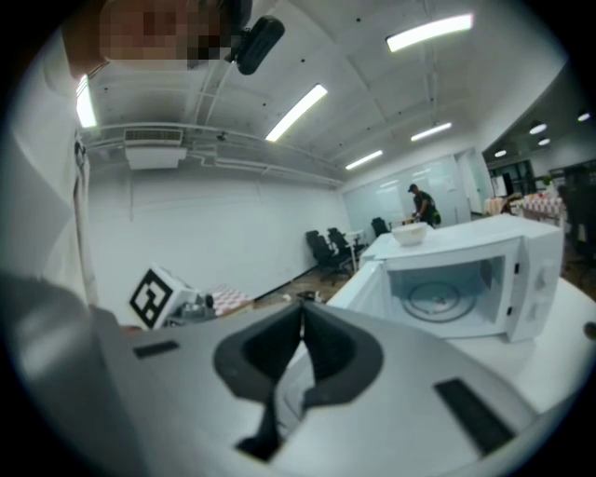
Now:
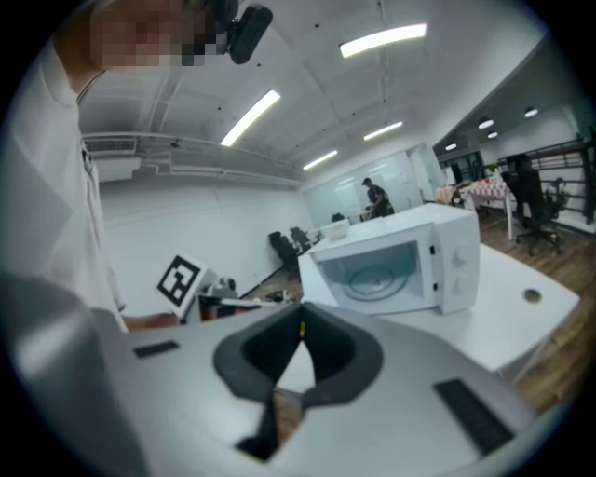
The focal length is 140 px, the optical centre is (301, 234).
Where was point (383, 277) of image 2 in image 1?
[448, 294]
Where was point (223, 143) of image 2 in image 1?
[267, 138]
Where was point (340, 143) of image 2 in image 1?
[385, 143]
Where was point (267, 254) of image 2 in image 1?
[302, 252]
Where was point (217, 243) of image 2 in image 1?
[255, 236]
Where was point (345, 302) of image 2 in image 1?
[404, 318]
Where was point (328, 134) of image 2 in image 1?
[373, 133]
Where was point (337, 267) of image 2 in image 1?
[395, 278]
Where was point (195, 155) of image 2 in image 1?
[239, 149]
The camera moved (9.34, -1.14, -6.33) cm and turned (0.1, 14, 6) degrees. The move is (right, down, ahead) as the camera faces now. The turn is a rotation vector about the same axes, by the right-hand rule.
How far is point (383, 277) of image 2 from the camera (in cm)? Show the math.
Same point in image 1: (448, 294)
Lens distortion: too large to triangulate
Depth by eye ≈ 48.3 cm
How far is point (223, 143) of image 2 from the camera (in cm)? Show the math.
Same point in image 1: (267, 138)
Lens distortion: too large to triangulate
Depth by eye ≈ 188.6 cm
